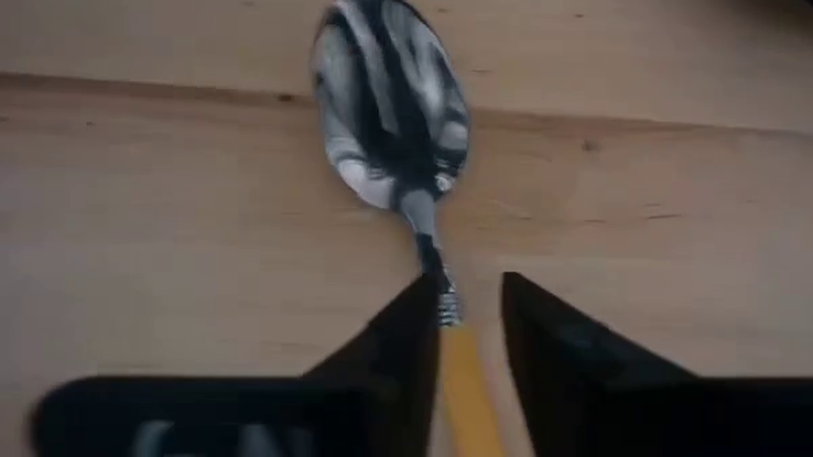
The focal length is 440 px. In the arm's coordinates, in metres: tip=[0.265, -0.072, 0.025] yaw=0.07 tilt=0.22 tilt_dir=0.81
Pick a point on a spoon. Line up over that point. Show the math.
Spoon: pixel (392, 99)
Where the gripper would land: (443, 246)
Error right in the picture ≈ -0.018 m
Error up in the picture ≈ 0.049 m
Picture right, in the arm's axes = (cos(yaw), sin(yaw)) = (cos(0.07), sin(0.07)) = (0.998, 0.070)
Picture up, in the arm's axes = (-sin(yaw), cos(yaw)) = (-0.070, 0.998)
Move = error right * picture right + error up * picture up = -0.018 * (0.998, 0.070) + 0.049 * (-0.070, 0.998) = (-0.021, 0.048) m
Goal = tip + move = (0.265, -0.072) + (-0.021, 0.048) = (0.244, -0.024) m
Length of the move = sqrt((-0.021)^2 + 0.048^2) = 0.052 m
Lined up already (within 0.02 m)? 0.052 >= 0.02, so no
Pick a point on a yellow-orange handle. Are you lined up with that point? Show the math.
Yellow-orange handle: pixel (461, 384)
Where the gripper would land: (443, 246)
Error right in the picture ≈ 0.006 m
Error up in the picture ≈ -0.055 m
Picture right, in the arm's axes = (cos(yaw), sin(yaw)) = (cos(0.07), sin(0.07)) = (0.998, 0.070)
Picture up, in the arm's axes = (-sin(yaw), cos(yaw)) = (-0.070, 0.998)
Move = error right * picture right + error up * picture up = 0.006 * (0.998, 0.070) + (-0.055) * (-0.070, 0.998) = (0.010, -0.054) m
Goal = tip + move = (0.265, -0.072) + (0.010, -0.054) = (0.275, -0.126) m
Length of the move = sqrt(0.010^2 + (-0.054)^2) = 0.055 m
Lined up (within 0.02 m)? 0.055 >= 0.02, so no
